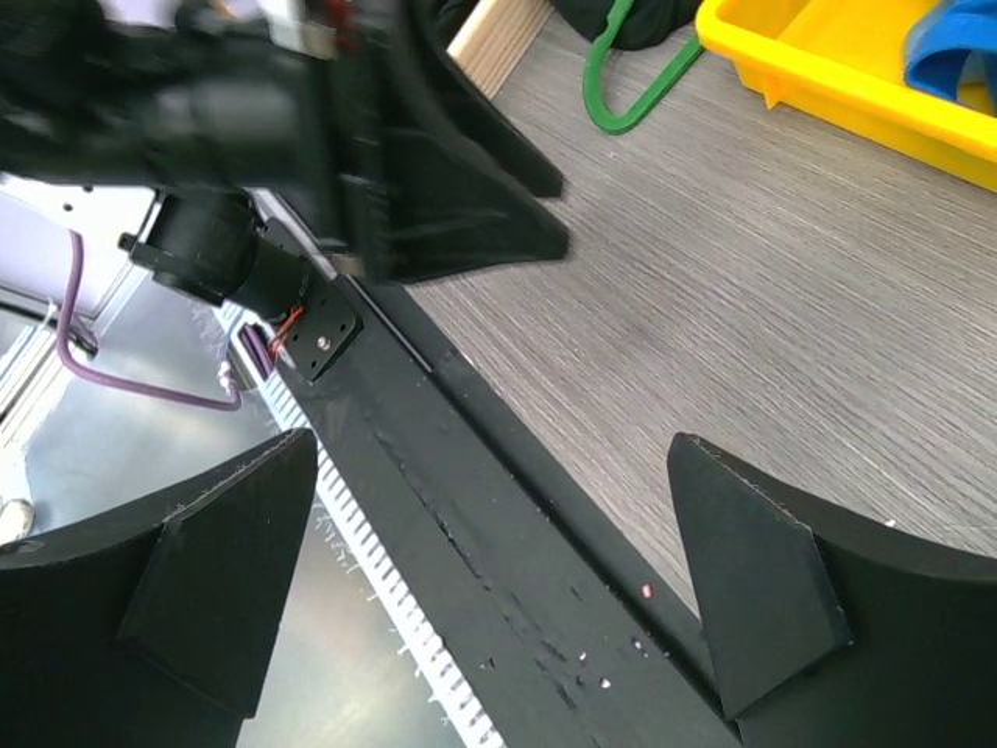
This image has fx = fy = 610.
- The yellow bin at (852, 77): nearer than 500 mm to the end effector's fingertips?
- Yep
